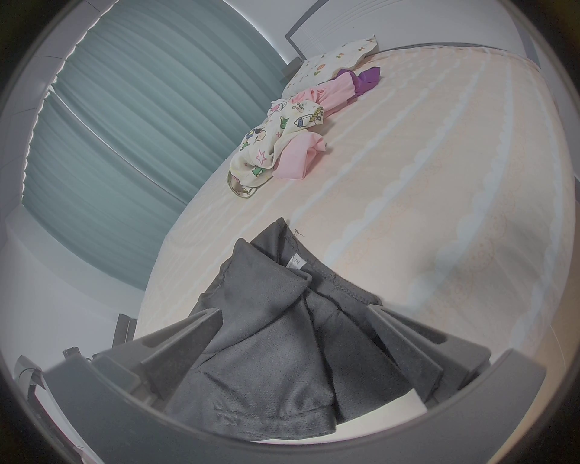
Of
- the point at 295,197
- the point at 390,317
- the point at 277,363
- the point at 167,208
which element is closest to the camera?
the point at 390,317

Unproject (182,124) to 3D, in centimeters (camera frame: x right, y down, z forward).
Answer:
(-97.3, -96.9, 106.3)

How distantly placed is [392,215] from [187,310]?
0.388 m

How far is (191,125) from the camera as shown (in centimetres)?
110.3

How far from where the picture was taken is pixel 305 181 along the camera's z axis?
9.19 inches

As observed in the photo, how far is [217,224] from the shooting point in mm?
381

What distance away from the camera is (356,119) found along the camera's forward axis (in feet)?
0.800

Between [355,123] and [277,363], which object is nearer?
[277,363]

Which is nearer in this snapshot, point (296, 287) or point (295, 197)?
point (296, 287)

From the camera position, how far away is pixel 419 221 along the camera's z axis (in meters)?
0.103

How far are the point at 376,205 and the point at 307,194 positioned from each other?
0.099 meters

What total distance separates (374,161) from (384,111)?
146 millimetres

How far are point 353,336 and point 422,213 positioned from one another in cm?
10.9

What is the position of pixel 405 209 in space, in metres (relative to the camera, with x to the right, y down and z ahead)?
(0.100, -0.020, 0.116)

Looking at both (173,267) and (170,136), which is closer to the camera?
(173,267)

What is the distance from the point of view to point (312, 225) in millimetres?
178

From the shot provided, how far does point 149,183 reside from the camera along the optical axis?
1.196 meters

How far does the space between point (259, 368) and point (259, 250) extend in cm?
11.9

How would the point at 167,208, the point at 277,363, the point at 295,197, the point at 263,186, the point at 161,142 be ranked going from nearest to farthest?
the point at 277,363 → the point at 295,197 → the point at 263,186 → the point at 161,142 → the point at 167,208

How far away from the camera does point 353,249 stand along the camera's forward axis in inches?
5.19

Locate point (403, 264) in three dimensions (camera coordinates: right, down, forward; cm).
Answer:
(8.3, 2.3, 9.7)

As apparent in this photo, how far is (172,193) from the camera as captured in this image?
134.0 centimetres

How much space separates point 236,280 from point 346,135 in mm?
283
